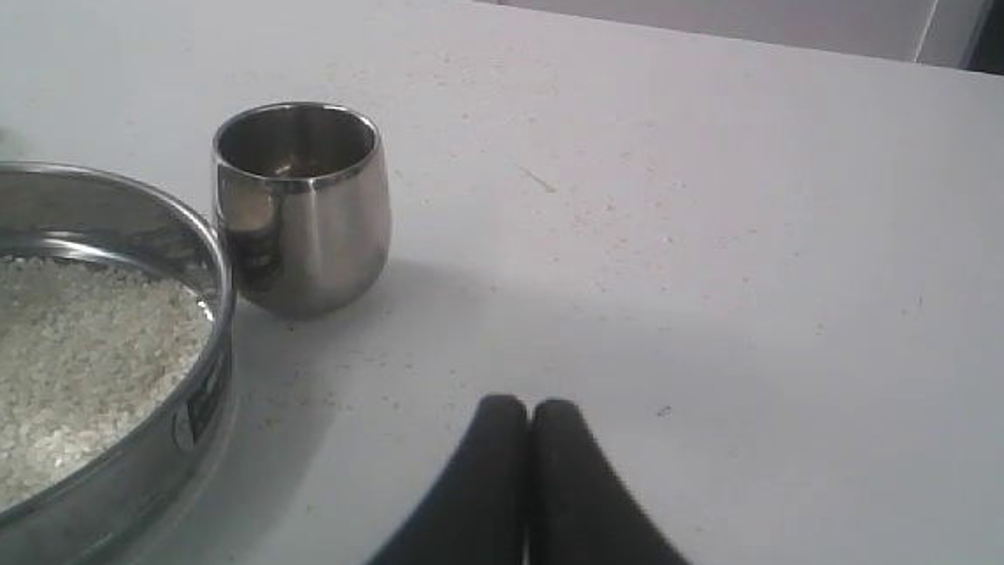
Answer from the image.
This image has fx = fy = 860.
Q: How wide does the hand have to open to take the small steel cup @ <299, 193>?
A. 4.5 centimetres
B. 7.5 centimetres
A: B
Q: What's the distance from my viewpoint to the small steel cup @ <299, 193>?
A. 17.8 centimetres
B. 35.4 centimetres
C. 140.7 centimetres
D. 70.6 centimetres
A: B
